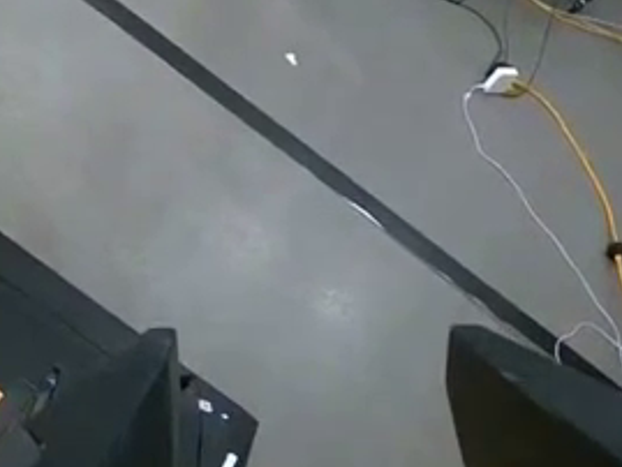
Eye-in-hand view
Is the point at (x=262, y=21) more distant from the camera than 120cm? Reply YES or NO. YES
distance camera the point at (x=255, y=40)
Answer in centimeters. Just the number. 218
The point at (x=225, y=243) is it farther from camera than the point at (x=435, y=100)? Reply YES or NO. NO
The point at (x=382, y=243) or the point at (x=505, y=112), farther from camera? point at (x=505, y=112)
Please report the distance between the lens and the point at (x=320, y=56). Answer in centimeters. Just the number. 228
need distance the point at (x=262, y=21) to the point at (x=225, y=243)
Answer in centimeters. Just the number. 79
